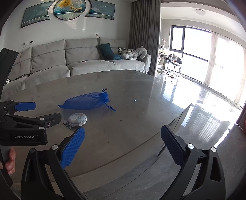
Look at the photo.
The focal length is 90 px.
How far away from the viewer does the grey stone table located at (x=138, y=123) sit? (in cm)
The grey stone table located at (x=138, y=123) sits about 25.7 cm away.

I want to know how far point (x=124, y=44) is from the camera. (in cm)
The camera is 213.6 cm from point (x=124, y=44).

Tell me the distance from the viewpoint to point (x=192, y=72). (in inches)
108.7 in.

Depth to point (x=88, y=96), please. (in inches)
Somewhere near 12.3 in.

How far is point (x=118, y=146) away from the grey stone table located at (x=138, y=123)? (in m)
Around 0.094 m, point to point.

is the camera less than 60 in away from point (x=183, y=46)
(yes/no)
no

